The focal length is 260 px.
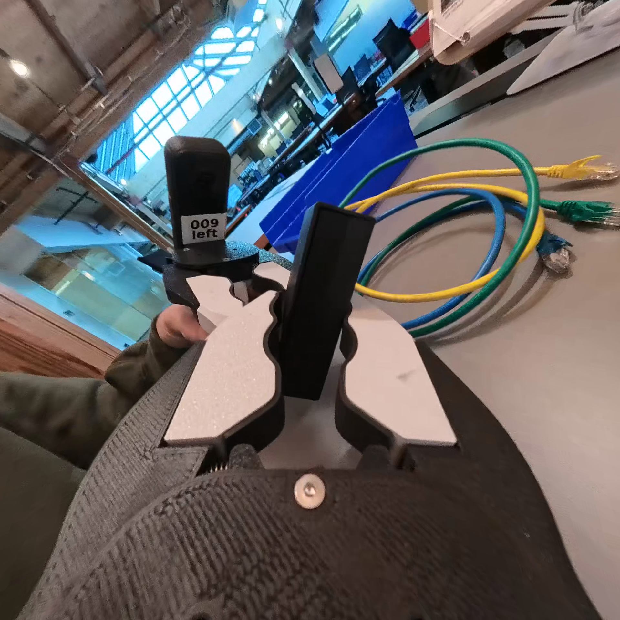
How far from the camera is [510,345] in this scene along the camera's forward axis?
161 mm

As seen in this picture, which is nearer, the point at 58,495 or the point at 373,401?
the point at 373,401

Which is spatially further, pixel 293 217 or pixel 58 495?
pixel 293 217

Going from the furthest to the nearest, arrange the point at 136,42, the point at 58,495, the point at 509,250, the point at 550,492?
the point at 136,42
the point at 58,495
the point at 509,250
the point at 550,492

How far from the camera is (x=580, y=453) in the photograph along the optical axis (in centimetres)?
11.3

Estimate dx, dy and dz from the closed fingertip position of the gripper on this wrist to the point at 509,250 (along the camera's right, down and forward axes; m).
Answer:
(0.159, -0.040, 0.063)

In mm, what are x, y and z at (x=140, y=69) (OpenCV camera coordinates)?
(-2638, -3750, 4052)

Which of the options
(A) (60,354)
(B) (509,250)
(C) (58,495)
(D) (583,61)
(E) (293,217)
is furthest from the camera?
(A) (60,354)

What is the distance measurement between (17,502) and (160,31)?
6.134 metres

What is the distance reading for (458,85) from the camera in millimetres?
2131

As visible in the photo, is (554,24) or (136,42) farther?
(136,42)

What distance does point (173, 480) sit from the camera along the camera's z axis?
55 mm

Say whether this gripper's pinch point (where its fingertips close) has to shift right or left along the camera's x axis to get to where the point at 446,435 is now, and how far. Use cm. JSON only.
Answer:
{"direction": "right", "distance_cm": 3.3}

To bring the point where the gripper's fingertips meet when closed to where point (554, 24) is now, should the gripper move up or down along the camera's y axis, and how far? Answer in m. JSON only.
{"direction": "up", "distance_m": 0.373}

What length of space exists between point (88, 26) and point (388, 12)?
438.7cm

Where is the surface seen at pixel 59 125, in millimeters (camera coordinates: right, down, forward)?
(-3667, -2707, 3809)

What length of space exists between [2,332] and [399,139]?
959mm

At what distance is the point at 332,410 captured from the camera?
222 mm

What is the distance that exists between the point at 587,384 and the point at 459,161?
1.117 feet

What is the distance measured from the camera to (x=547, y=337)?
0.150 metres

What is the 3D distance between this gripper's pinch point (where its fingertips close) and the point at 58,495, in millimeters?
310

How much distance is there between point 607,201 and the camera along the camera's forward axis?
0.176m

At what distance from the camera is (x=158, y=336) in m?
0.266

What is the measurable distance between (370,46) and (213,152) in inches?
251.27

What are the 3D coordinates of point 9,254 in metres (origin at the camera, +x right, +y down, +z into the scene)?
(-4.658, -0.854, 4.033)

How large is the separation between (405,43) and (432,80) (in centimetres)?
208.9

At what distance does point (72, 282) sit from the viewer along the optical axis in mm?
4665
